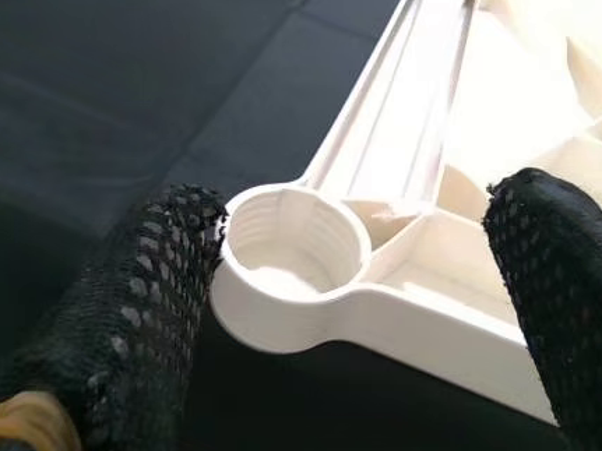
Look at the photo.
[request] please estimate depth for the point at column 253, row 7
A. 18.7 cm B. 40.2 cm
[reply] B.
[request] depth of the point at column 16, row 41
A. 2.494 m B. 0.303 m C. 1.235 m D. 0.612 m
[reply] B.
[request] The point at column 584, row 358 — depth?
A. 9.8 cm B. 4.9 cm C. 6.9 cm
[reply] C.
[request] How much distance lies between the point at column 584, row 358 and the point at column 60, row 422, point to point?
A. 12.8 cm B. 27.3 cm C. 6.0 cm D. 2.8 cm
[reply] C.
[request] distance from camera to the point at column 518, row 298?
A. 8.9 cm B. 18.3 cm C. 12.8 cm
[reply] A.
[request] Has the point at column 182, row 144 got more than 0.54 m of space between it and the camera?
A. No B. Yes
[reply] A.
